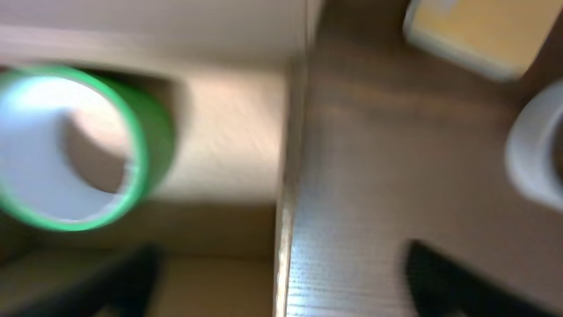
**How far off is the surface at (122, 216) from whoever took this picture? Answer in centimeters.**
It's roughly 21.2 cm from the lens.

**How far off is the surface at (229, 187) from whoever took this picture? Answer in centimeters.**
It's roughly 20.8 cm from the lens.

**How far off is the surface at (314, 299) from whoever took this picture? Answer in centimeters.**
It's roughly 22.5 cm from the lens.

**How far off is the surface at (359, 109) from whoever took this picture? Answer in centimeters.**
It's roughly 20.0 cm from the lens.

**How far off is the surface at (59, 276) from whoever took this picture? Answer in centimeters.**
It's roughly 18.7 cm from the lens.

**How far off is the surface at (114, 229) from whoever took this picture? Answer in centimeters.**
It's roughly 21.4 cm from the lens.

